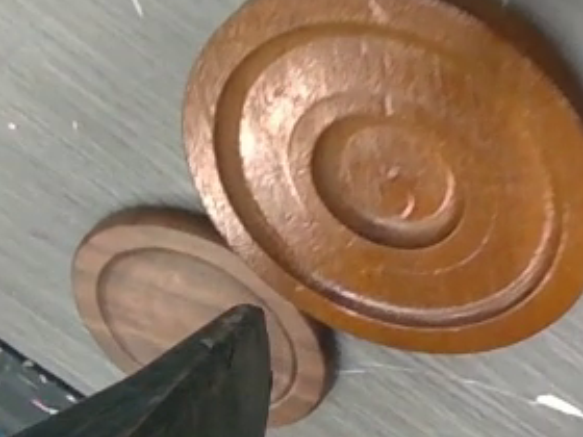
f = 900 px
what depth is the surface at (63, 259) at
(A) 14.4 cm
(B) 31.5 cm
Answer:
B
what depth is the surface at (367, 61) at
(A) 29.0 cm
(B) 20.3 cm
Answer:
B
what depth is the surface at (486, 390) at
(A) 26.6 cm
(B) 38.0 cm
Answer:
A
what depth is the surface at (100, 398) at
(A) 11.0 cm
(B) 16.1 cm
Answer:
A
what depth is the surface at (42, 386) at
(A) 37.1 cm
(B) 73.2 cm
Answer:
A
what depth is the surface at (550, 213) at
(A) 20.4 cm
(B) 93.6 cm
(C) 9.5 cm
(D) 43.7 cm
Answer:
A
